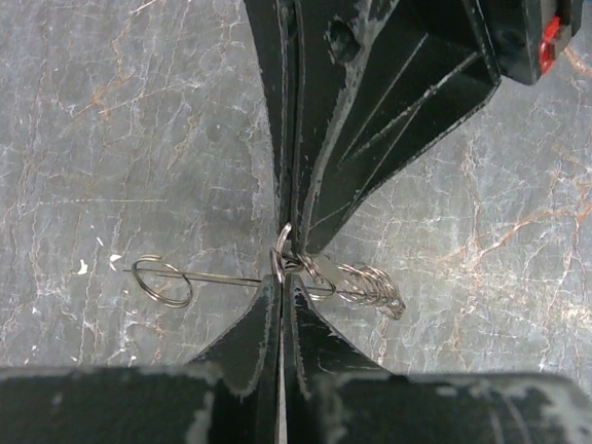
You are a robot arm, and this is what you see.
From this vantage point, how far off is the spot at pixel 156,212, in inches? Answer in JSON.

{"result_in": 12.7}

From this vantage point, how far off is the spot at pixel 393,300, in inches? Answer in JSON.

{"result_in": 11.4}

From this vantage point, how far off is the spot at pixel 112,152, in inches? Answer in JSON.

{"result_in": 13.2}

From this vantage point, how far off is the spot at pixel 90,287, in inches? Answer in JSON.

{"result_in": 12.4}

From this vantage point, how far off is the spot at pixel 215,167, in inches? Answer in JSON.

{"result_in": 12.8}

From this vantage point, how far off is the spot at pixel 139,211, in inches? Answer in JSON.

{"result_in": 12.7}

